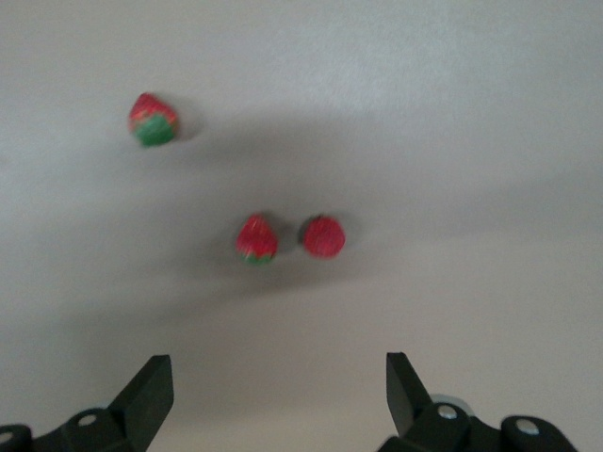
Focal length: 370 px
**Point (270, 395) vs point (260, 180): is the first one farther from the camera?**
yep

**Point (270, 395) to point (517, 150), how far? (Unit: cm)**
29.9 cm

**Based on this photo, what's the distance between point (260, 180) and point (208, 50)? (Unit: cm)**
9.8 cm

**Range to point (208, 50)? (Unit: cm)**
25.4 cm

